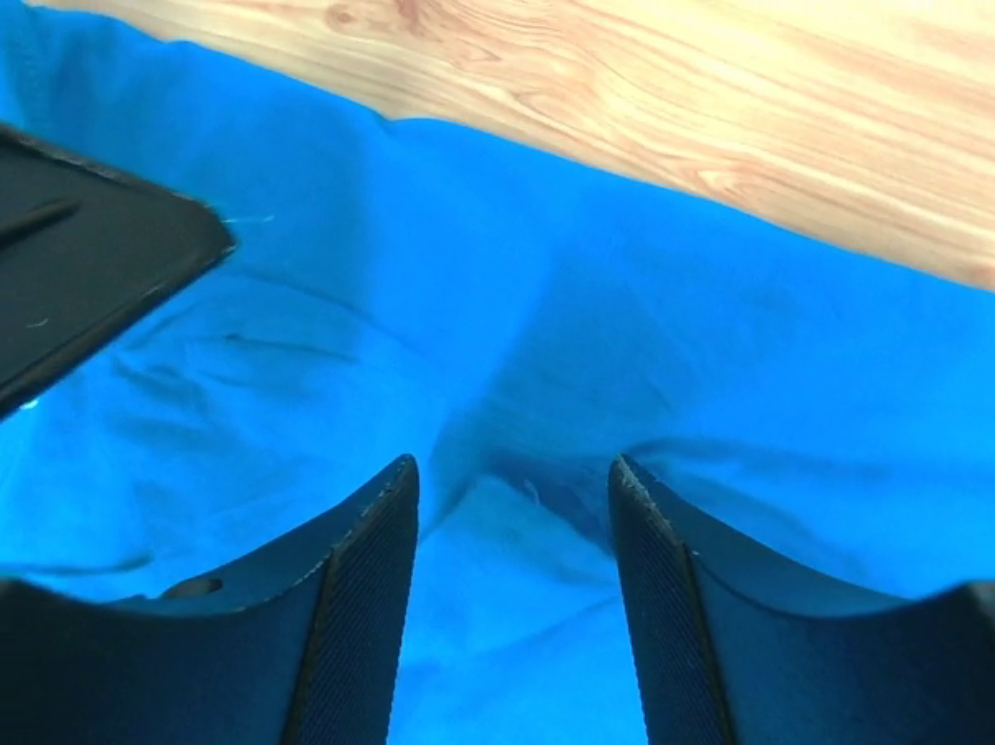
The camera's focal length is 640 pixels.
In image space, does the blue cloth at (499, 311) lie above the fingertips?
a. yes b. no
a.

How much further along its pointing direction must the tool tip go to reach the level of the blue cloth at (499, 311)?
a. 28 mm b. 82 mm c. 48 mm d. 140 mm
c.

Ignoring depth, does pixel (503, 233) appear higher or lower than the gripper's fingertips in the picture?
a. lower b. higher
b.

